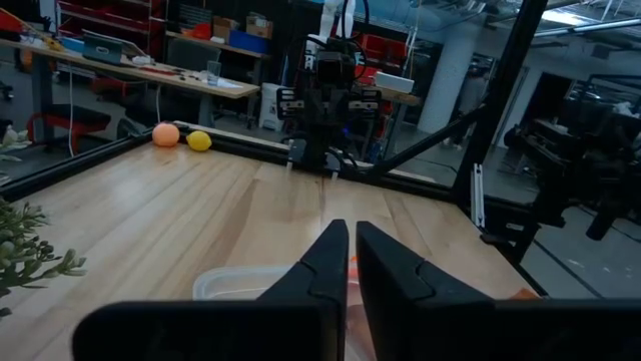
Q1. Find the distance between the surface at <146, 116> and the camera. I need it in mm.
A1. Roughly 2480 millimeters.

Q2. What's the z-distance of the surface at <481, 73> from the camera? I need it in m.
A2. Its depth is about 4.974 meters.

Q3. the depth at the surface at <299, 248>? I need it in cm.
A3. About 45.0 centimeters.

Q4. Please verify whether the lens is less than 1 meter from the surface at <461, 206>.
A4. Yes.

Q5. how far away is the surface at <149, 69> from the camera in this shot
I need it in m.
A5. About 2.164 meters from the camera.

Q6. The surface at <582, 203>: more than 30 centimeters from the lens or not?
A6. Yes.

